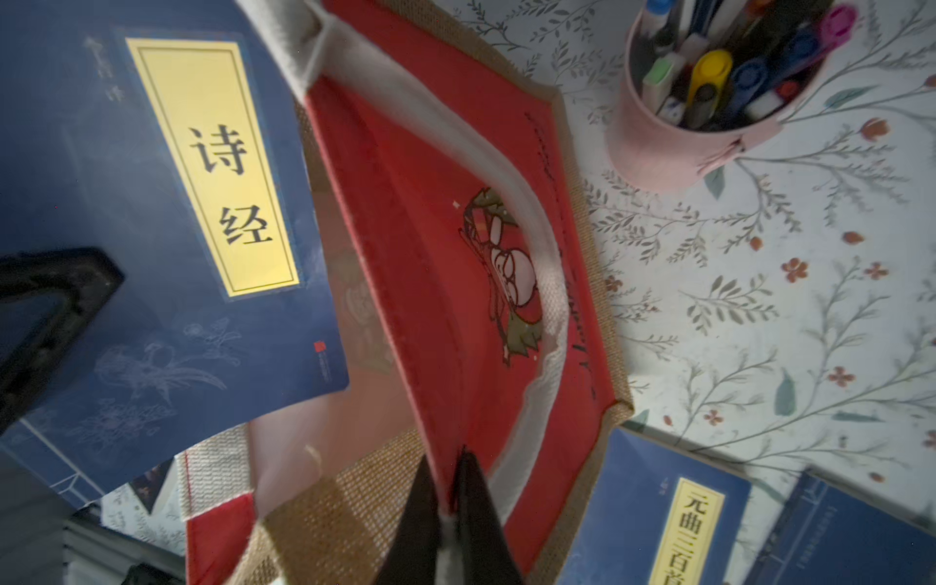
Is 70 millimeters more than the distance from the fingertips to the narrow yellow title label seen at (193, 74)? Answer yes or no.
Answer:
No
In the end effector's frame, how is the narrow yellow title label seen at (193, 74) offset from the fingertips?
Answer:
Left by 83 millimeters, up by 98 millimeters, forward by 57 millimeters
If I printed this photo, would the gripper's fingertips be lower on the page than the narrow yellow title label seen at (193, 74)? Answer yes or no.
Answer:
Yes
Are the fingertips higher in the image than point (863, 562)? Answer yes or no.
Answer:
Yes
